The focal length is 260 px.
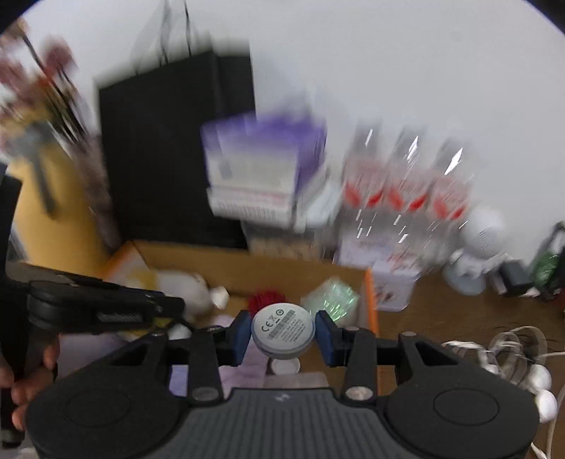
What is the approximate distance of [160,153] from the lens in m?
0.312

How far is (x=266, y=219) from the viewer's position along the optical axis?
0.267 m

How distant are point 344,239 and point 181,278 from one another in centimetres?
22.2

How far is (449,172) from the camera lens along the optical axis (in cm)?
30.0

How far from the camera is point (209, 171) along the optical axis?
262 millimetres

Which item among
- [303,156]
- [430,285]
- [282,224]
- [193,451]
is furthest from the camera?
[430,285]

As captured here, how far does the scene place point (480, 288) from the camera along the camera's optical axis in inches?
13.23

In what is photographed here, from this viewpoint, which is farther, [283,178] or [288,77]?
[288,77]

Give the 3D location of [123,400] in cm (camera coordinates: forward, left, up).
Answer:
(4.4, 3.6, -3.3)

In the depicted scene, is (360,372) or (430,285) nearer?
(360,372)

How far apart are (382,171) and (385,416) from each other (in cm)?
33.2

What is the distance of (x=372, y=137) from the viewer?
31.7 cm

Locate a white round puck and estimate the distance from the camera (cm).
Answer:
[283,332], 12.6 cm

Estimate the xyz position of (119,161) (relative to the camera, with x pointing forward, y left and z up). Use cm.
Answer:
(33.8, 26.0, 14.3)

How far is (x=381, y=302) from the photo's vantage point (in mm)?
322

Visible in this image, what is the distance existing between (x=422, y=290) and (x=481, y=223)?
13.5cm

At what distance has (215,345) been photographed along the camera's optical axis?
3.64 inches

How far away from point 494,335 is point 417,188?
236 mm
